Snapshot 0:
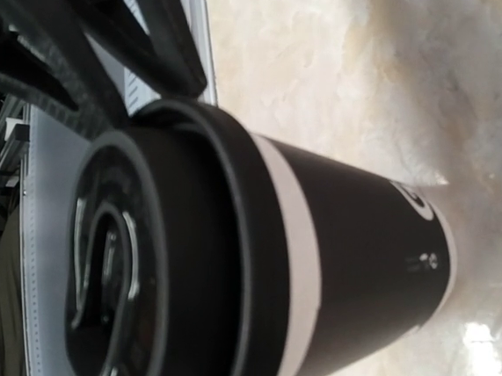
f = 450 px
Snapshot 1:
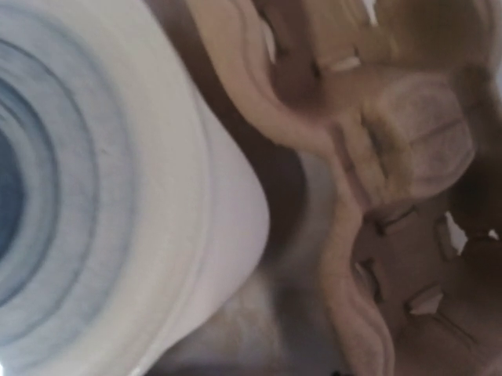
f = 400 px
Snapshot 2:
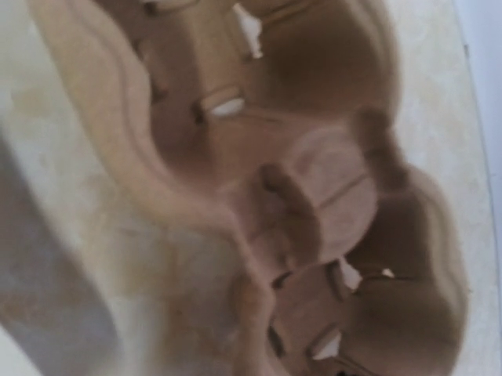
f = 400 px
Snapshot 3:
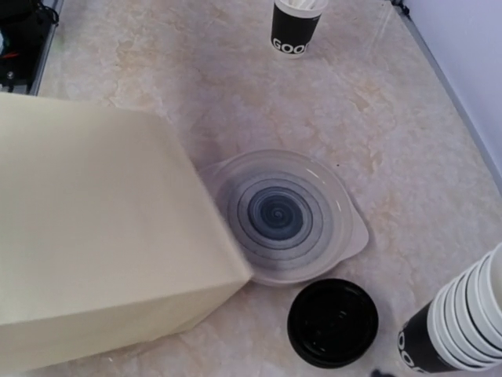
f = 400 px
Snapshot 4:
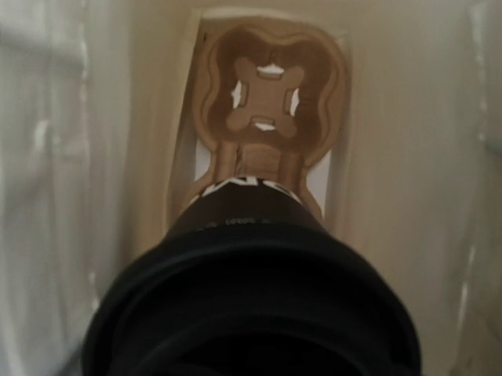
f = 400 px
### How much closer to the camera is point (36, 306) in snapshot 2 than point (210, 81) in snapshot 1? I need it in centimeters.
3.4 centimetres

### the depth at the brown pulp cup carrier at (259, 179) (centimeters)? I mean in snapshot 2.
10.9 centimetres

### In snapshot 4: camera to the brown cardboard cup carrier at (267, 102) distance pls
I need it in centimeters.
32.5 centimetres

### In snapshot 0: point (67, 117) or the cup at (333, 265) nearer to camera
The cup at (333, 265)

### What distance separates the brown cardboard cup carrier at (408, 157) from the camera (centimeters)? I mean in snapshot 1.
11.4 centimetres

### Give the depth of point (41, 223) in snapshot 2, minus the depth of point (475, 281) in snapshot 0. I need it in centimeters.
-4.8 centimetres

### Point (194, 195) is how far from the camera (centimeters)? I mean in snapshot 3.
37.9 centimetres

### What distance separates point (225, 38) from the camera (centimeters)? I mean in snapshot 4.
31.4 centimetres

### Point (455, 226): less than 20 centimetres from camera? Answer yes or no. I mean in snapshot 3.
No

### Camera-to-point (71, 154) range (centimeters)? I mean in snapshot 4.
28.9 centimetres

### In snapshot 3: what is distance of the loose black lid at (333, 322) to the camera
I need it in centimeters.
39.7 centimetres

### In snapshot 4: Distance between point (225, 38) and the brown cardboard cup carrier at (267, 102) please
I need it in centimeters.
6.3 centimetres

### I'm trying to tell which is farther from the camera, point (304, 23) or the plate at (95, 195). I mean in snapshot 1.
Point (304, 23)

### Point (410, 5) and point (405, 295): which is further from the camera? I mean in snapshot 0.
Point (410, 5)

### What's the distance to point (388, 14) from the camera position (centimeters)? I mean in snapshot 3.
80.4 centimetres

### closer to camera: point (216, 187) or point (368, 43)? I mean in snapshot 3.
Point (216, 187)

